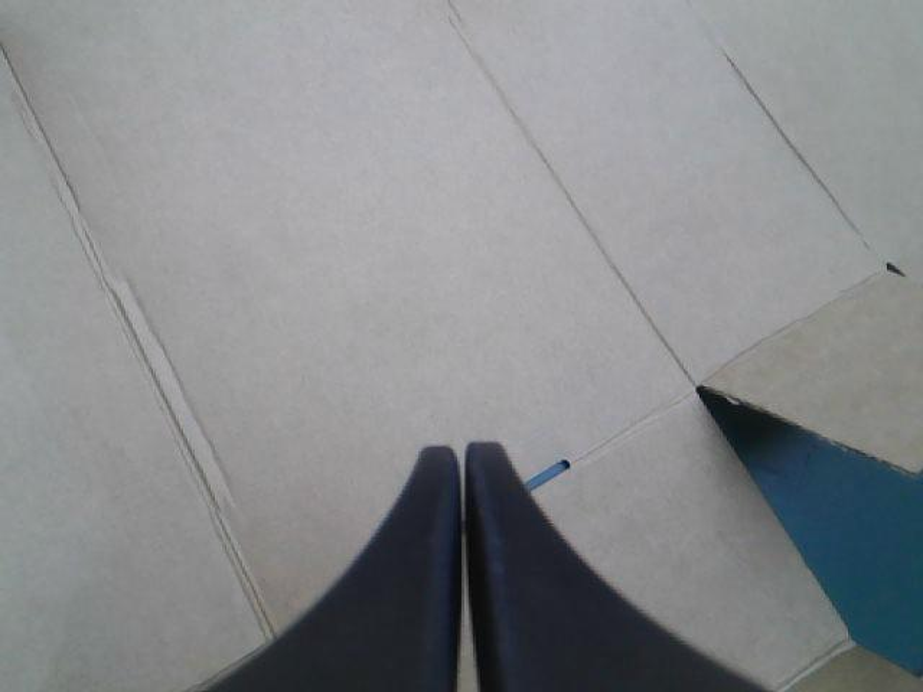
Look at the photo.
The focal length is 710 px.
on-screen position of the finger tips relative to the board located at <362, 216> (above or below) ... below
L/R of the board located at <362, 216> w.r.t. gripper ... left
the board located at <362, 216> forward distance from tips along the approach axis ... 19 centimeters
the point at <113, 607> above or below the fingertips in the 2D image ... below
